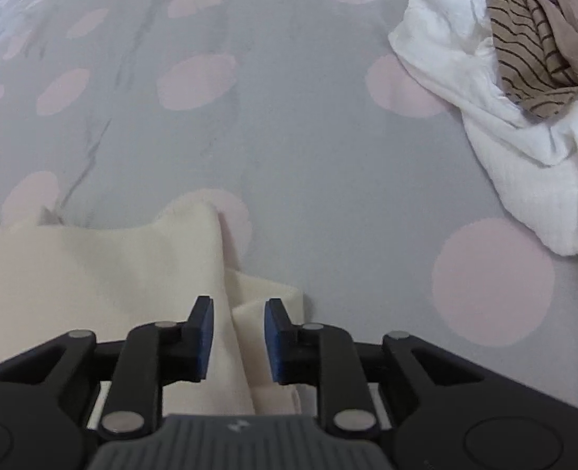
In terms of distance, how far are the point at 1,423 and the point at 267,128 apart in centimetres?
24.8

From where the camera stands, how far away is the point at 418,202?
0.721 feet

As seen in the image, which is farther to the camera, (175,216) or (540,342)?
(175,216)

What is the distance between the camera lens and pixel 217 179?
25.7cm

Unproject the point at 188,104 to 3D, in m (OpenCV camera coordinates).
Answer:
(-0.080, -0.105, 0.297)

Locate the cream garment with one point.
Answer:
(63, 281)

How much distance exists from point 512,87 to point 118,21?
1.428 ft

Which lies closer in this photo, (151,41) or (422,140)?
(422,140)

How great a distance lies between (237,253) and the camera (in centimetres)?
23.0

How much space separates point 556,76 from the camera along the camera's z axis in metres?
0.195

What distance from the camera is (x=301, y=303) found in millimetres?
207

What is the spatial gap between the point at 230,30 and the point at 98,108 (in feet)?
0.479

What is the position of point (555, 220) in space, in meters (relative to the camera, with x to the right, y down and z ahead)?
(0.145, -0.006, 0.177)

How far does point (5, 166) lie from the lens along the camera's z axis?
322 mm

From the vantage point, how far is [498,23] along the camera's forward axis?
0.216m

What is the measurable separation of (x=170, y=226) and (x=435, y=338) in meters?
0.173

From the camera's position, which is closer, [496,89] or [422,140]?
[496,89]

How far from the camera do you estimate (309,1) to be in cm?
32.9
